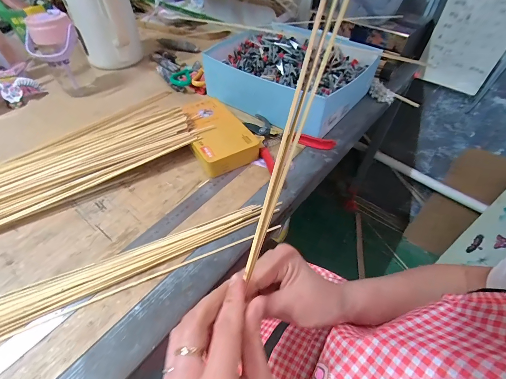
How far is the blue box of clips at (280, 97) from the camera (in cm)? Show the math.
Edges: (201, 53), (365, 95)
Physical span ≈ 38.8 cm
Apparent span = √((365 − 201)² + (95 − 53)²) = 169 px
Focal length ≈ 260 px
Depth = focal length × physical span ÷ apparent span = 260 × 38.8 ÷ 169 = 59.7 cm
